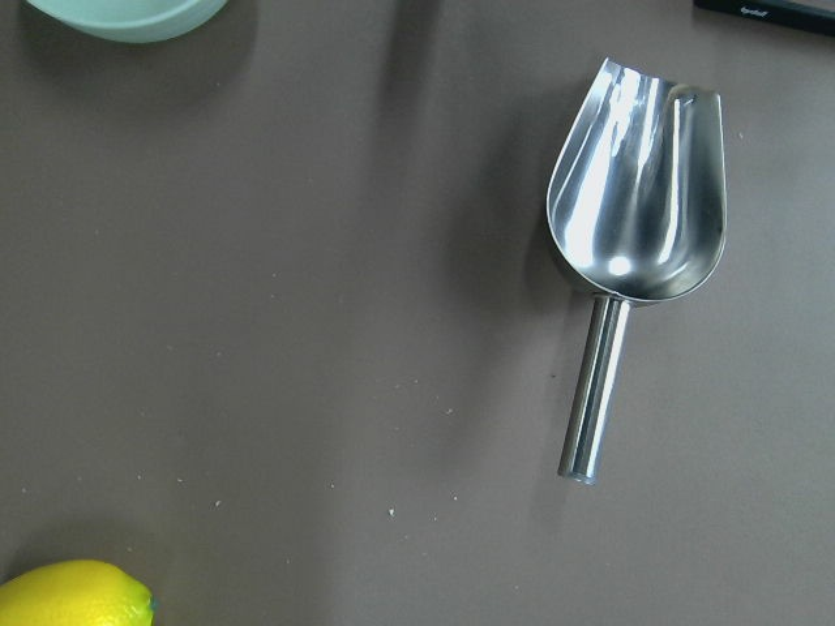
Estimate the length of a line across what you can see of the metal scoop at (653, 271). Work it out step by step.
Physical size ≈ 7.7 cm
Edges: (566, 271), (713, 271)
Size in the image = 713 − 566 = 147 px
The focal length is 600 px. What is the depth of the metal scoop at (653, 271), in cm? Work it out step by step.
Depth = focal length × physical size ÷ size in the image = 600 × 7.7 ÷ 147 = 31.4 cm
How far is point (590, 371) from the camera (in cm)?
30.3
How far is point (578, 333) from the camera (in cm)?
35.1
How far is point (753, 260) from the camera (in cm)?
35.8
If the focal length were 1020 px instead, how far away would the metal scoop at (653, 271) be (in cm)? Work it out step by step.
Depth = focal length × physical size ÷ size in the image = 1020 × 7.7 ÷ 147 = 53.4 cm
